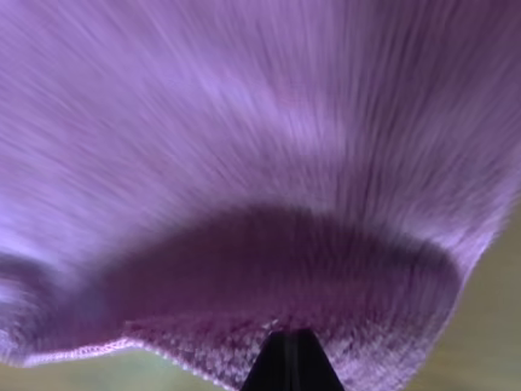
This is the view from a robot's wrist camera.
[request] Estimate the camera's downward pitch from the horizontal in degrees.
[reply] 56
